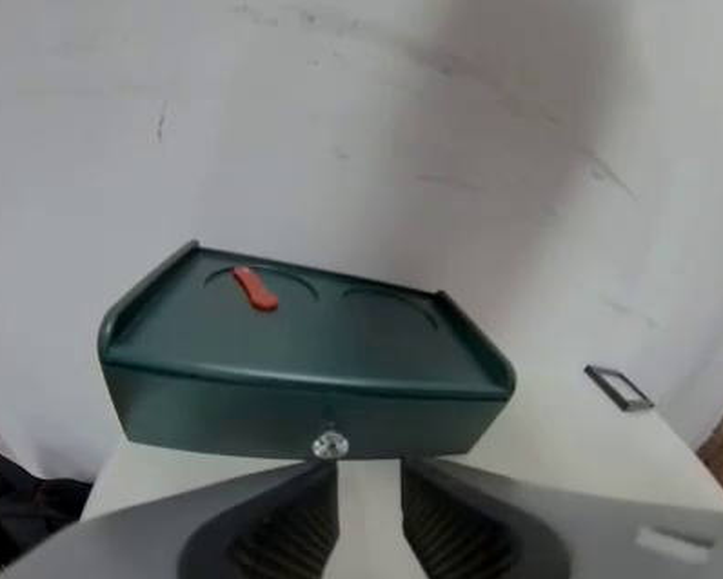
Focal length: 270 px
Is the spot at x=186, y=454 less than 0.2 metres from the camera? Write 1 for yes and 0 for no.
1
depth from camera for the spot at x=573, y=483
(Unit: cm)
Depth: 17.1 centimetres.
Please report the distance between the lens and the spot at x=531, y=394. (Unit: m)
Around 0.286 metres.
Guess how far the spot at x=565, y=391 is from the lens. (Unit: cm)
32.0 centimetres, roughly.
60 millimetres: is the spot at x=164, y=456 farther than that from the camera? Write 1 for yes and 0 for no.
1
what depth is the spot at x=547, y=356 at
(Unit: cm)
I'd say 36.3 centimetres.
